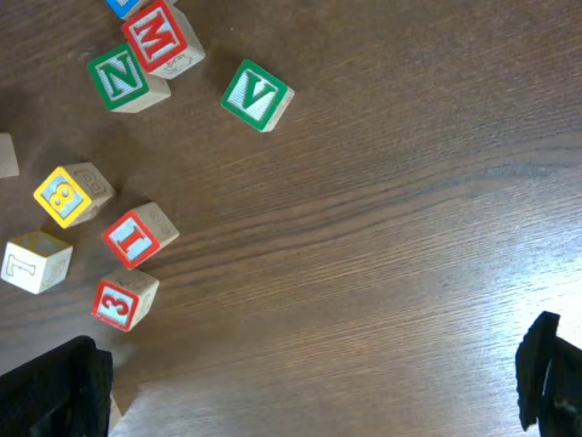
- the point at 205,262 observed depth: 28.5 cm
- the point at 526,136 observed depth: 23.8 cm
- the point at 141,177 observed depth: 27.6 cm
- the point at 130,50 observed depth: 22.8 cm
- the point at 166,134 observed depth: 26.7 cm
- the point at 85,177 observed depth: 26.2 cm
